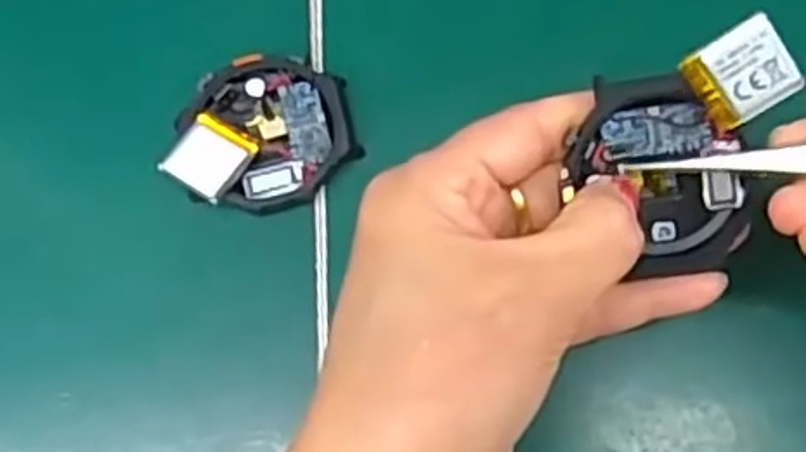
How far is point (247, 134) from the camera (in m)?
0.299
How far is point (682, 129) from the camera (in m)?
0.245
